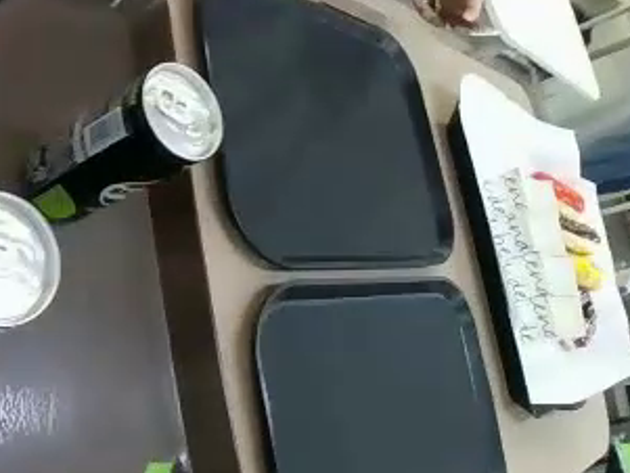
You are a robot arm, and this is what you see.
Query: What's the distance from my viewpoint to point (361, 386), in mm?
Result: 612 millimeters
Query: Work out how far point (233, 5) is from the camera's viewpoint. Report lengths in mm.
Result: 626 millimeters
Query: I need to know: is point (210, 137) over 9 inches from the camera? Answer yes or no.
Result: yes
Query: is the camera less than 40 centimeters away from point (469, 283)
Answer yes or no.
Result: no
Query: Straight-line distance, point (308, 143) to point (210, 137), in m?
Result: 0.279 meters
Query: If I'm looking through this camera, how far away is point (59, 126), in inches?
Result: 18.5 inches
